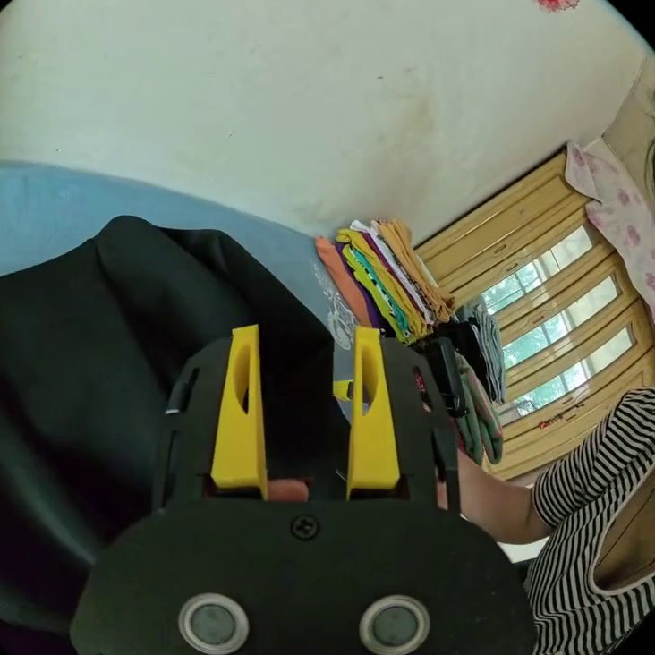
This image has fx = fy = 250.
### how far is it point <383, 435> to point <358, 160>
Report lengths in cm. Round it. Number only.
82

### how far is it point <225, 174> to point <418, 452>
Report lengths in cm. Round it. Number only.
65

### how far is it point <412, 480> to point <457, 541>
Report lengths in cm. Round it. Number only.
2

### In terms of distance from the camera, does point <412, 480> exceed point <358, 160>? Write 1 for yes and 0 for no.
0

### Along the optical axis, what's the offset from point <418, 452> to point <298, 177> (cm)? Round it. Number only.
57

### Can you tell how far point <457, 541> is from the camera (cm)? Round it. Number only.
4

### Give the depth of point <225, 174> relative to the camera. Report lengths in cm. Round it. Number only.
50

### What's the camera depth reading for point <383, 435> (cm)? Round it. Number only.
7

